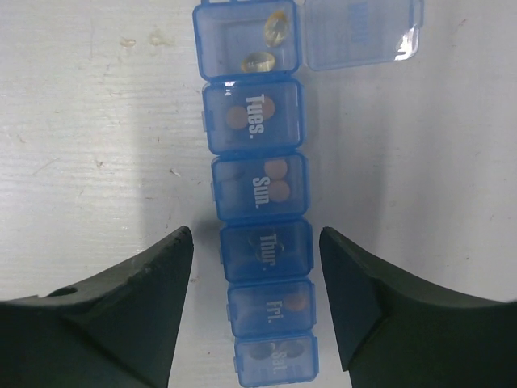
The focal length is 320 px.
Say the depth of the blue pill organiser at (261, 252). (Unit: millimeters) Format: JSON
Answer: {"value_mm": 135}
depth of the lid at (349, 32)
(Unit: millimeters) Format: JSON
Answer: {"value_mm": 137}
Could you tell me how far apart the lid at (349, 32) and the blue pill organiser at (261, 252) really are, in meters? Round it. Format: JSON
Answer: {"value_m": 0.10}
